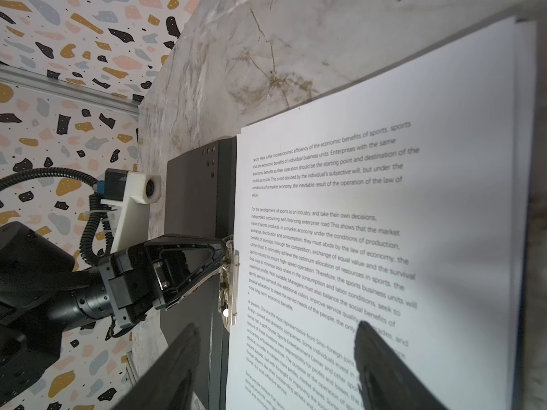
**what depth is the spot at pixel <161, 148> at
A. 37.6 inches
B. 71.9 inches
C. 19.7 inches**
C

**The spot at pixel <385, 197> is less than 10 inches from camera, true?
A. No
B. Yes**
B

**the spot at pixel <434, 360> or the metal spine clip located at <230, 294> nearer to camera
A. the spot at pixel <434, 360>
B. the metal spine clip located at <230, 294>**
A

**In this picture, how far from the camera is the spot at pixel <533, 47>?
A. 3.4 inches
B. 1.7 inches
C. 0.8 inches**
A

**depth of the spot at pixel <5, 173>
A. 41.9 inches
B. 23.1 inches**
B

